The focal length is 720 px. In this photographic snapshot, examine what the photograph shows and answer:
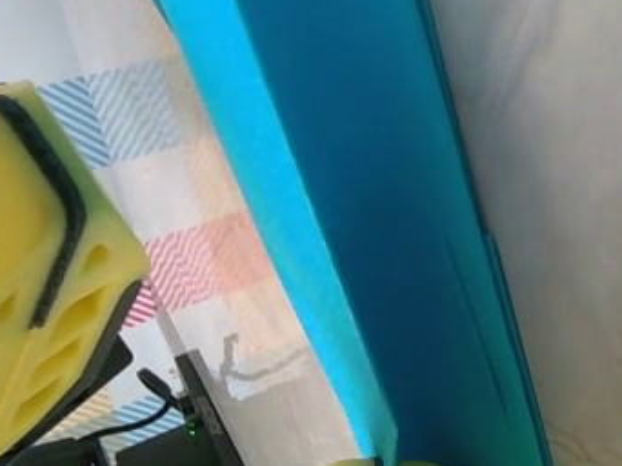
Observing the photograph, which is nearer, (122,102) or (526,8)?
(526,8)

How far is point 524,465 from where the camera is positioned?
75 mm

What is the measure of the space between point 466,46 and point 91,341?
7.5 cm

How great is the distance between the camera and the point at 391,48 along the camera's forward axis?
0.07 metres

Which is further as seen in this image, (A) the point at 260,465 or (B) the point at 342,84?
(A) the point at 260,465

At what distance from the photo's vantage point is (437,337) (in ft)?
0.24

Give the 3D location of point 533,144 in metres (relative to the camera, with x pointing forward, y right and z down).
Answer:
(0.059, 0.019, -0.008)

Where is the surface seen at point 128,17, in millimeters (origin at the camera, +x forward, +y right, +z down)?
(261, -65, -77)

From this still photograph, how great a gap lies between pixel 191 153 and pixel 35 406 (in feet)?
0.42

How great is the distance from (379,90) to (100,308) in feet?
0.18

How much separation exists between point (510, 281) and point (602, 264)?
0.050 ft

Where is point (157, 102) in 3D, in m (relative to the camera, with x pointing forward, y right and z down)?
(0.263, -0.055, -0.047)

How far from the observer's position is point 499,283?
0.232 feet

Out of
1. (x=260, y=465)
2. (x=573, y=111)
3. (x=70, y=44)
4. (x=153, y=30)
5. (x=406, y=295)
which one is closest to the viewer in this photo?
(x=573, y=111)

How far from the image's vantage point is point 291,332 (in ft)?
0.58

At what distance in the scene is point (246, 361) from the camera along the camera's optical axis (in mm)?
266

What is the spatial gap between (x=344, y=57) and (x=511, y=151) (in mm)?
18

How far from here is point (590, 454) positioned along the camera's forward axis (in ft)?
0.22

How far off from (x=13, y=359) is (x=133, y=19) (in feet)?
0.62

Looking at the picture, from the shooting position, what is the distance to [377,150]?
6.9 cm

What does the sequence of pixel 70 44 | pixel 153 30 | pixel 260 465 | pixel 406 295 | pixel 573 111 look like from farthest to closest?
pixel 70 44, pixel 260 465, pixel 153 30, pixel 406 295, pixel 573 111

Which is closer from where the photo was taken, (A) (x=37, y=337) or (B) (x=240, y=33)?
(B) (x=240, y=33)

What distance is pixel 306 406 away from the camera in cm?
19.0
